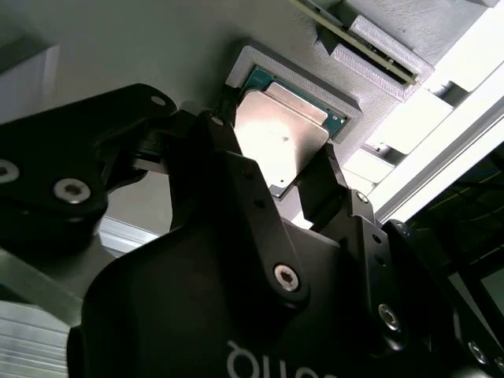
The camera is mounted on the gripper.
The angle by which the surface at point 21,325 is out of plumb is 88 degrees.
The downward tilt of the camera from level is 49 degrees.
